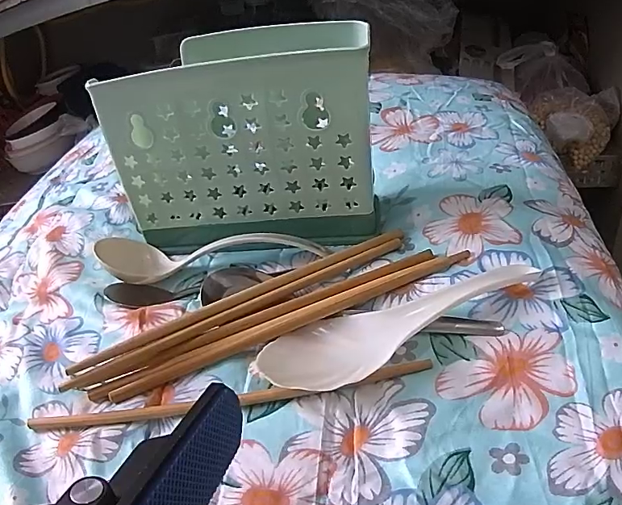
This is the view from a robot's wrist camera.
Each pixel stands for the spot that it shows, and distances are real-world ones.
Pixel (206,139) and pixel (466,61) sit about 25 inches from each other.
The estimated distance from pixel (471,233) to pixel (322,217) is 4 inches.
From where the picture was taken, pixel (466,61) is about 31 inches away.
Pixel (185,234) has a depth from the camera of 14 inches.
